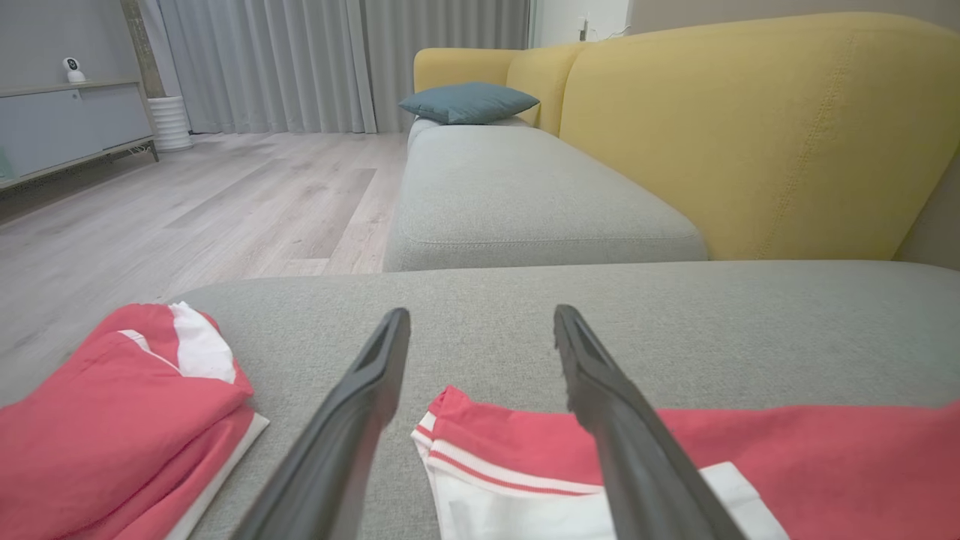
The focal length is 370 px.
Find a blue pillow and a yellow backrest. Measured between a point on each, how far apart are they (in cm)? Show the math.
Blue pillow: at (475, 102), depth: about 154.2 cm
Yellow backrest: at (778, 121), depth: about 53.5 cm
Difference in the image plane: about 71.0 cm
Depth difference = 154.2 - 53.5 = 100.7 cm
Total distance = sqrt(difference in the image plane^2 + depth difference^2) = sqrt(71.0^2 + 100.7^2) = 123.2 cm
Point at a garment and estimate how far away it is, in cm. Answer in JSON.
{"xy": [124, 437], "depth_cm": 17.6}
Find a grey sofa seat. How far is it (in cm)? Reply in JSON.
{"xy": [748, 334], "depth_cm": 30.0}
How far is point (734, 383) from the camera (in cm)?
25.2
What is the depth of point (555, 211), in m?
0.633
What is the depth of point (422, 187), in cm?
74.8
